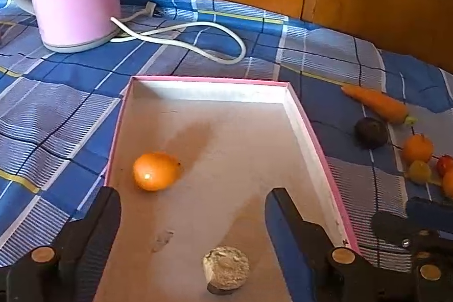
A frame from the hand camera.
Input: Sorting objects by depth in ascending order, with depth measured from the camera, which comes last, the small orange at (156, 170) or the pink kettle?
(a) the small orange
(b) the pink kettle
Output: b
Input: After swapping the small orange at (156, 170) with the pink kettle, is the small orange at (156, 170) on the left or right side of the pink kettle, as seen by the camera?
(a) left
(b) right
Output: a
Input: If the small orange at (156, 170) rested centered on top of the pink kettle, would it hide the pink kettle from a camera looking straight down?
(a) yes
(b) no
Output: b
Input: Someone says the pink kettle is nearer to the camera than the small orange at (156, 170). Are they right?
(a) yes
(b) no
Output: b
Input: To place a cup beside the pink kettle on the side away from the small orange at (156, 170), should it go left or right of the pink kettle in the image?
(a) left
(b) right
Output: a
Input: Picture a shutter sliding down over the image from the top. Which gets covered first: the small orange at (156, 170) or the pink kettle?
(a) the small orange
(b) the pink kettle
Output: b
